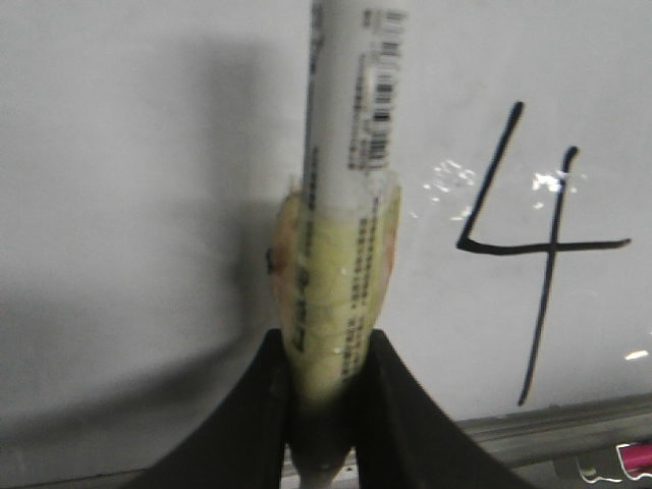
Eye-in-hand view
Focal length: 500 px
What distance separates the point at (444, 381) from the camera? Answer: Looks like 0.172 meters.
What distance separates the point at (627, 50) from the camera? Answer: Looks like 0.159 meters.
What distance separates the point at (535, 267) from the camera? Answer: Looks like 0.171 meters.
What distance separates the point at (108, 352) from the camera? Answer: Looks like 0.128 meters.
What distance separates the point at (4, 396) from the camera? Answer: Looks like 0.123 meters.
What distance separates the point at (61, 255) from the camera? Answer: Looks like 0.117 meters.
